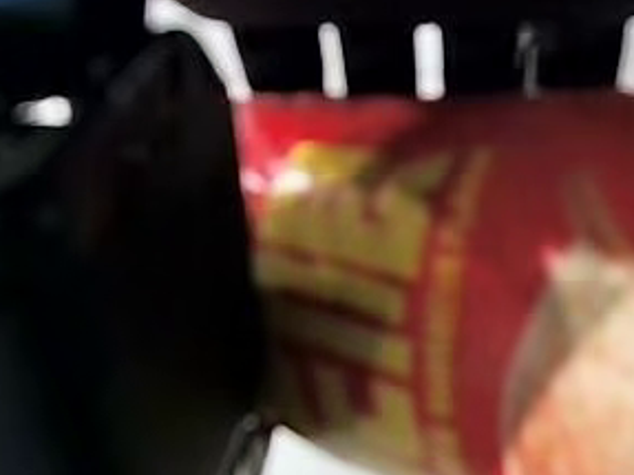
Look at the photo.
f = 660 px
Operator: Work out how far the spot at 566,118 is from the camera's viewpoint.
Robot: about 73 mm
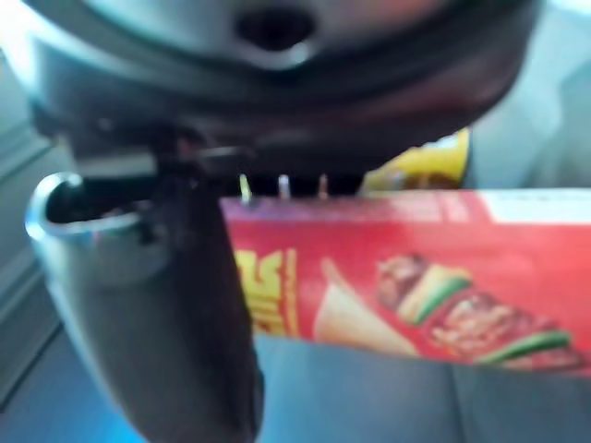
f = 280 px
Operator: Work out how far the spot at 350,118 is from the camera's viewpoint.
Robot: about 52 mm
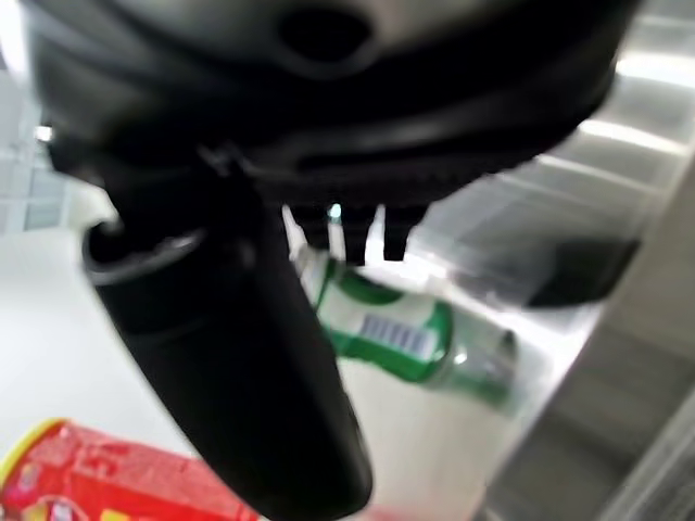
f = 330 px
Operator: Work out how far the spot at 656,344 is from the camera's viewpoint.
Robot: about 136 mm
